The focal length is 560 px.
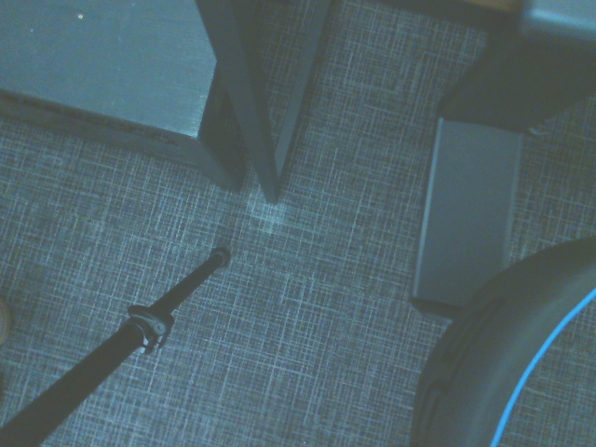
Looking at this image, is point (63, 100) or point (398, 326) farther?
point (398, 326)

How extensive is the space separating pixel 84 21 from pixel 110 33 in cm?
2.3

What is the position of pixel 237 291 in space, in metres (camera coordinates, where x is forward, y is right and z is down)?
(0.929, -0.103, 0.121)

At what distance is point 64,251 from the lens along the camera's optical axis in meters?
0.948

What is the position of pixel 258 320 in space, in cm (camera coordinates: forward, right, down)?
(92.5, -6.8, 16.8)

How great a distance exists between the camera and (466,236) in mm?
253

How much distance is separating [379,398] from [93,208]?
0.566 meters

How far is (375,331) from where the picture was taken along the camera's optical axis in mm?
924

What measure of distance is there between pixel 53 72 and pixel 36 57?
1.8 cm

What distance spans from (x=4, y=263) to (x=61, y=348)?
174mm

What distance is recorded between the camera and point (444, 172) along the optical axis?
0.836 ft

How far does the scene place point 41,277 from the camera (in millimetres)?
946

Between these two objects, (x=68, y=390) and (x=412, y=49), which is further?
(x=412, y=49)

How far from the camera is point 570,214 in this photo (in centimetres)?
94.1

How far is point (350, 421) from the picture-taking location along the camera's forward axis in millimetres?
913

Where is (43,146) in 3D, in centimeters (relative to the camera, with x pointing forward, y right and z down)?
(96.3, -43.3, -12.2)

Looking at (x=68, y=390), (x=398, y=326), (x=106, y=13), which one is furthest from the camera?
(x=398, y=326)

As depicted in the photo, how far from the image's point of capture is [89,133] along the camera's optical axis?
909mm

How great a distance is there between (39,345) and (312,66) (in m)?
0.633

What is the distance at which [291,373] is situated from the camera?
0.918 metres

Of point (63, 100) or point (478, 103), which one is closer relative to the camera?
point (478, 103)

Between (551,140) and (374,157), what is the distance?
0.297 m

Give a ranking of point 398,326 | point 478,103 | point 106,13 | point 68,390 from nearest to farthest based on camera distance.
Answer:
point 478,103 < point 68,390 < point 106,13 < point 398,326
